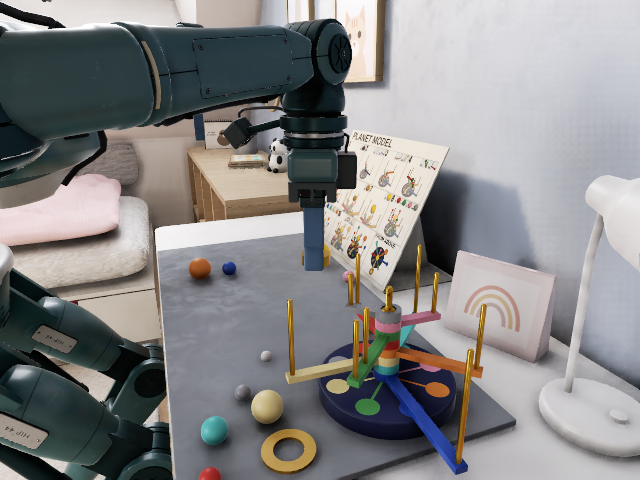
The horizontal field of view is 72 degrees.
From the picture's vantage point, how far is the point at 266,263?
3.283ft

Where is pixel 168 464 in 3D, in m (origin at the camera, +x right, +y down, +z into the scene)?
(-0.257, 0.381, 0.749)

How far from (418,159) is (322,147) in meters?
0.501

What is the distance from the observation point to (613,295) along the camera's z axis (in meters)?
0.619

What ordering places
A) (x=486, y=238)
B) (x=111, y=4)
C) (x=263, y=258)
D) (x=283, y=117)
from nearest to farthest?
(x=283, y=117), (x=486, y=238), (x=263, y=258), (x=111, y=4)

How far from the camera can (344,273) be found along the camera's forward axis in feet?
2.931

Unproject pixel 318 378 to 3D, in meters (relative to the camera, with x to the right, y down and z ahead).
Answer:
(-0.002, 0.178, 0.568)

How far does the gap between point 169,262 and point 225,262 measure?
12.9 centimetres

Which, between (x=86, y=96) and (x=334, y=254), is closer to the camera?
(x=86, y=96)

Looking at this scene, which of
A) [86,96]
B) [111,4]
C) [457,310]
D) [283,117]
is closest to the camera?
[86,96]

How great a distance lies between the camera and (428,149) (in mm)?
870

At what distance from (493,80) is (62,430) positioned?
2.981ft

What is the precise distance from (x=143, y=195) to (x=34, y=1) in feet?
3.535

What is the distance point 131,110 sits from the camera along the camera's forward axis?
27.1cm

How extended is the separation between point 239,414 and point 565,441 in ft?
1.245

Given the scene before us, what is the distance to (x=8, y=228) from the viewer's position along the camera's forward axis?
5.379 ft

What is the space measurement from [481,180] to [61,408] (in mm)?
812

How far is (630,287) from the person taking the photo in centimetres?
59.5

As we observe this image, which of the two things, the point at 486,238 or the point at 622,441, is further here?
the point at 486,238

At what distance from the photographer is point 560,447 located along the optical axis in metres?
0.494

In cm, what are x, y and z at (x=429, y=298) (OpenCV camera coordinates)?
(21.0, 11.2, 84.6)

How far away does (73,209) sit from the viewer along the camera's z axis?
6.391ft
